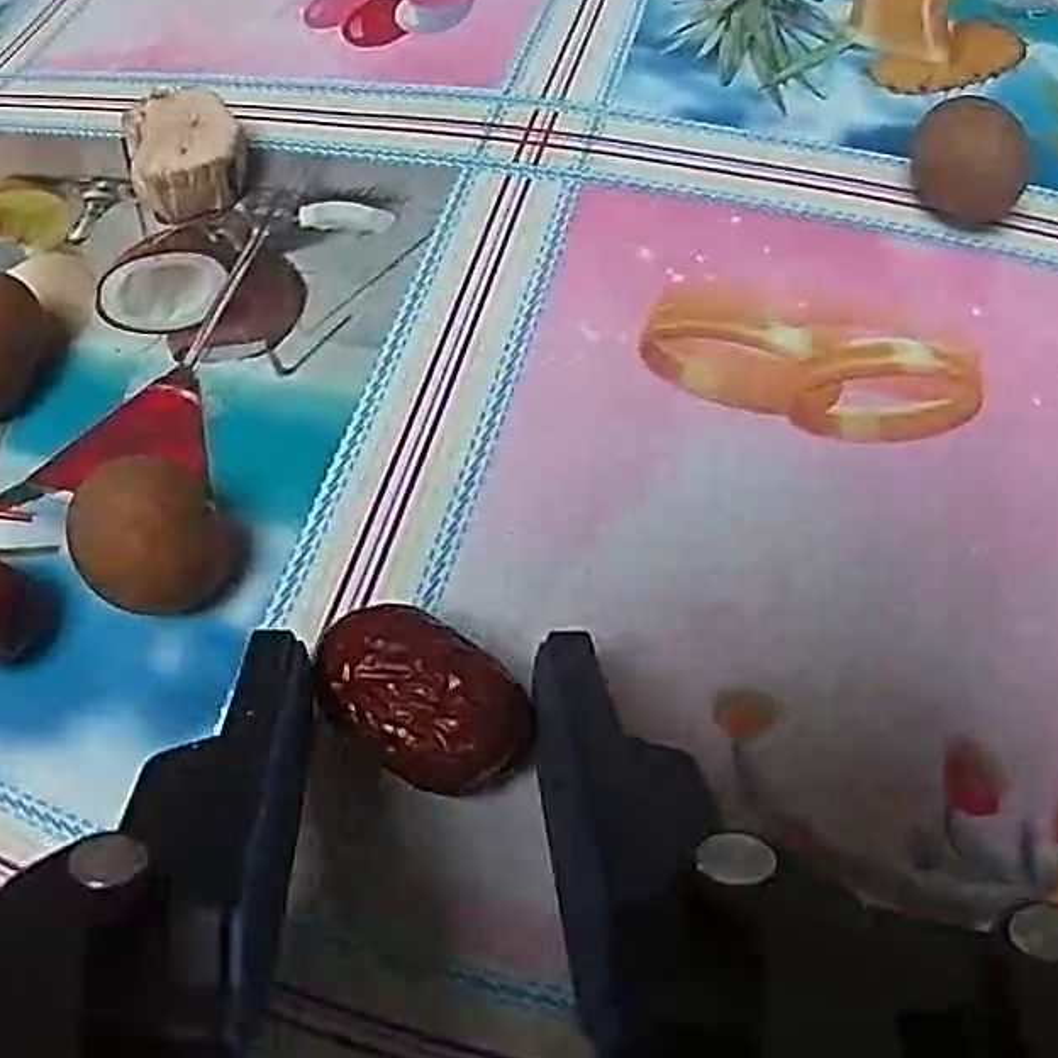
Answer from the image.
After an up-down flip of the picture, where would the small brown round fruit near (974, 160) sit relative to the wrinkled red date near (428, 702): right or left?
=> right
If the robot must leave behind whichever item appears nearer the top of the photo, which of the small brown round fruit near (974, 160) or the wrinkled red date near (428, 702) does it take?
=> the wrinkled red date
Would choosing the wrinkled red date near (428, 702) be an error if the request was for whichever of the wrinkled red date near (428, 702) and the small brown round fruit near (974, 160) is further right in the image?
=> yes
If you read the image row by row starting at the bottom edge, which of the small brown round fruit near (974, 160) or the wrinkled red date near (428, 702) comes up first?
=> the wrinkled red date
